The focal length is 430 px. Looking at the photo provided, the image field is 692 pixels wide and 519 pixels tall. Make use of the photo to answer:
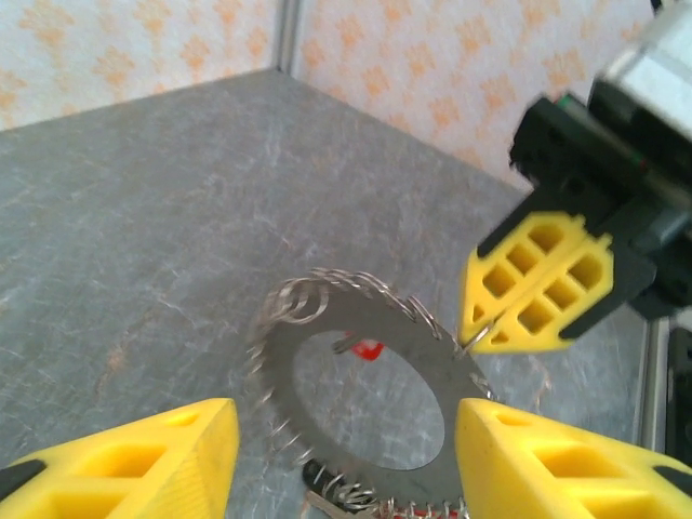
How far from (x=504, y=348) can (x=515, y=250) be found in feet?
0.126

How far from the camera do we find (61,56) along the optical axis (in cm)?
51.4

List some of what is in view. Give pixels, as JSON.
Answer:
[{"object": "ring", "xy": [357, 311]}]

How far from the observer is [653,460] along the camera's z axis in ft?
0.214

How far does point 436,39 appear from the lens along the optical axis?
676 mm

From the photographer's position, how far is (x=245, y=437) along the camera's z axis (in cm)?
28.9

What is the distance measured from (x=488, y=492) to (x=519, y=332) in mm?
97

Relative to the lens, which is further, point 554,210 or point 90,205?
point 90,205

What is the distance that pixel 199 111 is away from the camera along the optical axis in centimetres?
61.2

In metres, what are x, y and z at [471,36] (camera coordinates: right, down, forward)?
(0.201, -0.343, 0.646)

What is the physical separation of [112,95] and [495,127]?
580mm

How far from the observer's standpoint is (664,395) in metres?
0.394

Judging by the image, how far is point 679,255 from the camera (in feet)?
0.545

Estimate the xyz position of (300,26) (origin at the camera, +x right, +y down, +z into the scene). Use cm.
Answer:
(-7.6, -44.0, 79.4)

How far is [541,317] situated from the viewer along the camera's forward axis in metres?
0.162

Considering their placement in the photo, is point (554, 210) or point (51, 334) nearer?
point (554, 210)

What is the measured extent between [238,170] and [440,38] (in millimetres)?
403

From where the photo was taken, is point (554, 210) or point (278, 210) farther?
point (278, 210)
